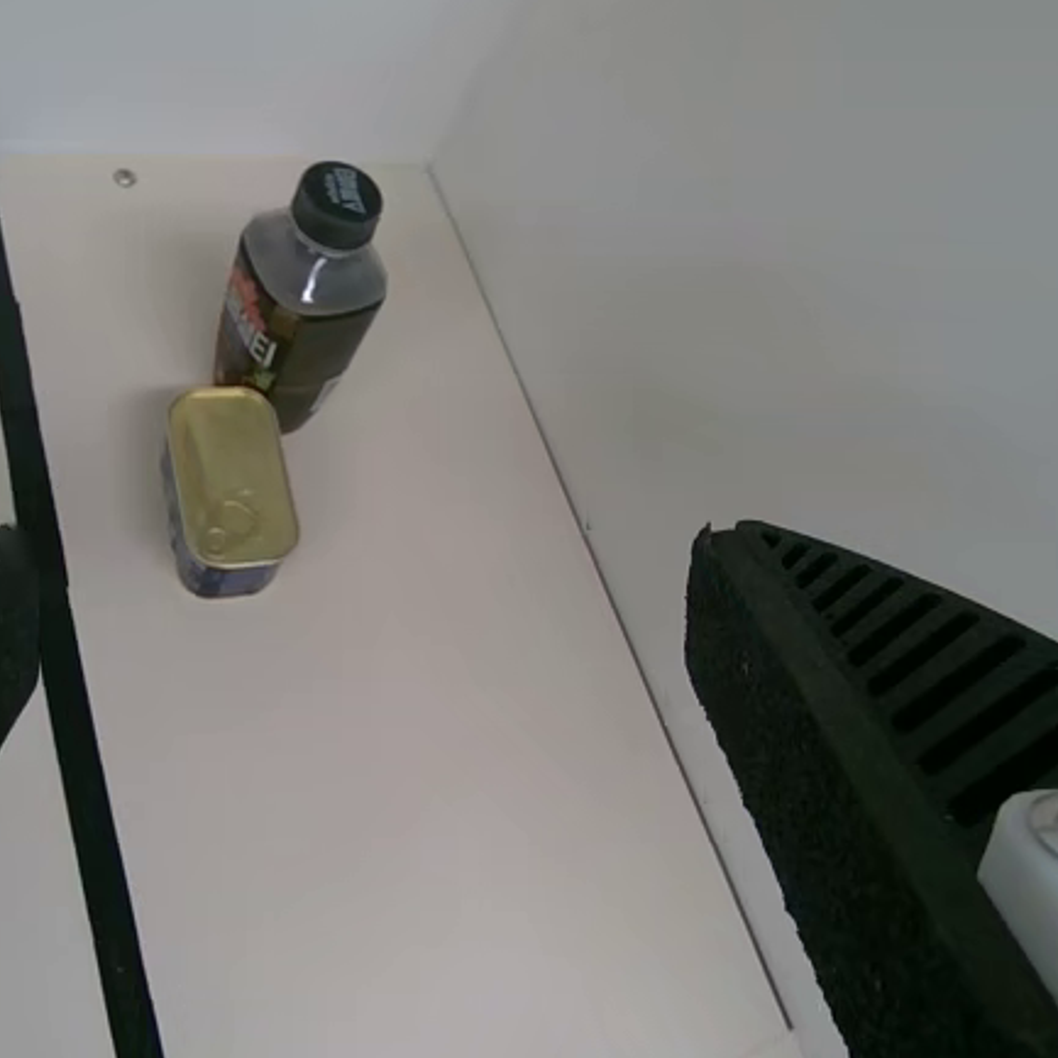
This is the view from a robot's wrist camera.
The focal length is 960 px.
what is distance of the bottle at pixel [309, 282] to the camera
17.7 in.

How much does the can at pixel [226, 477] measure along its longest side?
4.2 in.

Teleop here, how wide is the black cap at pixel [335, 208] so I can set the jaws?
1.5 in.

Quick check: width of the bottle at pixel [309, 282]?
2.8 in.

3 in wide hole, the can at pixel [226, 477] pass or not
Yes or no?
Yes.

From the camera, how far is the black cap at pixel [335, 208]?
16.8 in.

